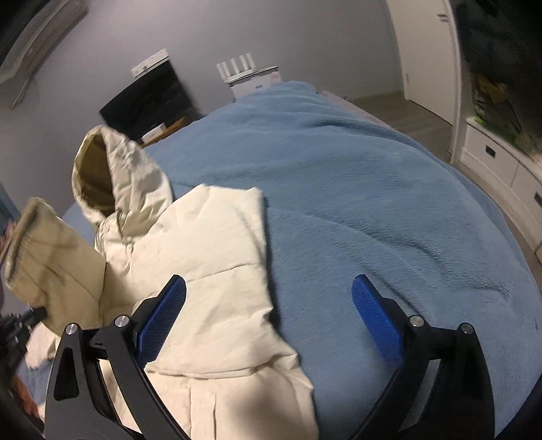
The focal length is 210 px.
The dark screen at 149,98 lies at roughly 117.9 centimeters from the camera.
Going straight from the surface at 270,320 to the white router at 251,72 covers 162.0 centimeters.
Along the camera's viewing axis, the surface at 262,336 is 16.1 centimeters out.
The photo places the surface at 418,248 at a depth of 17.8 centimeters.
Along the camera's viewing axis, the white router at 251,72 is 126.7 centimeters out.
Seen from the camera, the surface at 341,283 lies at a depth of 19.4 centimeters.
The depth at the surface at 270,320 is 19.6 centimeters.
